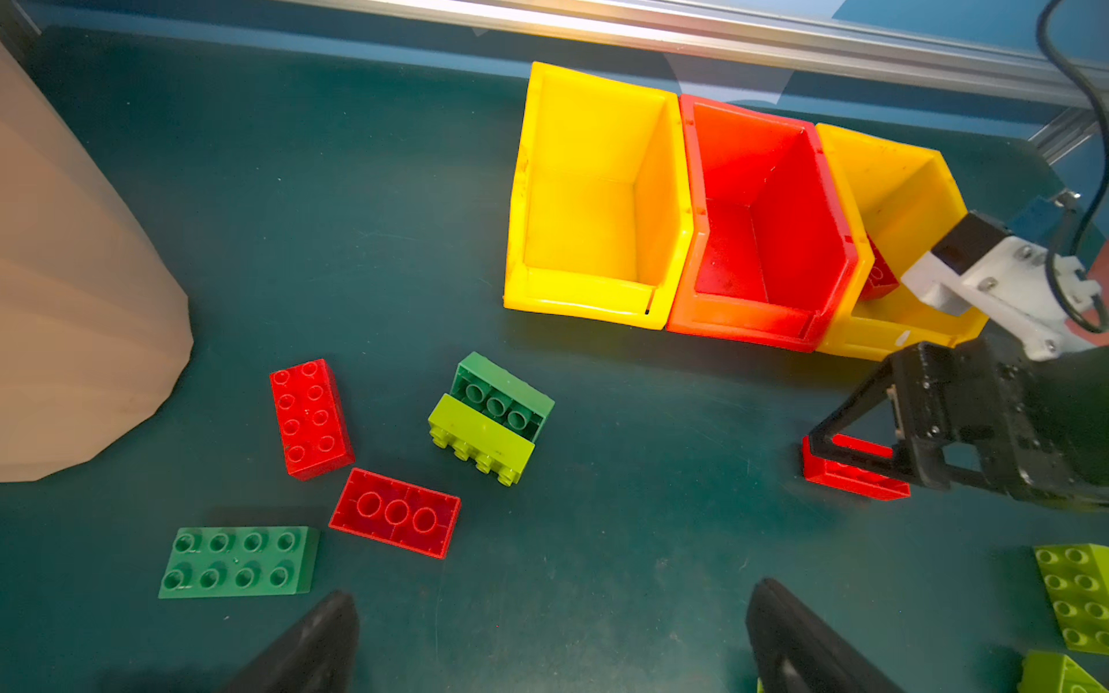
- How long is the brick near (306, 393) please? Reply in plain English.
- I'd say 66 millimeters.
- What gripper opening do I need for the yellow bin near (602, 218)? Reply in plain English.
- Around 118 millimeters across.
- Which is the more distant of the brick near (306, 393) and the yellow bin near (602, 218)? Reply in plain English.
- My answer is the yellow bin.
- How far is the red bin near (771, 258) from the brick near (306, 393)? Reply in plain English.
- Approximately 371 millimeters.
